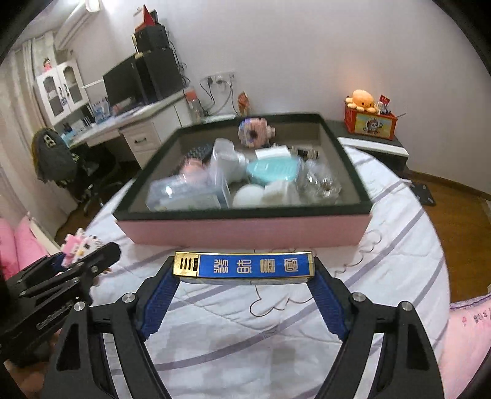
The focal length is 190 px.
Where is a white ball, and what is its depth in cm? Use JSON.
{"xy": [248, 196], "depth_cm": 19.1}
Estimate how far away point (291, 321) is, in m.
0.137
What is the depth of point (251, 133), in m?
0.315
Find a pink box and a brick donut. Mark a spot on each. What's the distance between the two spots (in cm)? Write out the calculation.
Pink box: pixel (245, 230), depth ≈ 17.3 cm
Brick donut: pixel (256, 132), depth ≈ 31.2 cm
Difference across the image ≈ 15.6 cm
Depth difference = 31.2 - 17.3 = 13.9 cm
Straight-line distance = √(difference across the image² + depth difference²) = √(15.6² + 13.9²) = 20.9 cm
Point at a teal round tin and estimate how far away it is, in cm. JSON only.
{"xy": [272, 168], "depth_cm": 22.3}
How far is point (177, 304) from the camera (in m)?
0.165
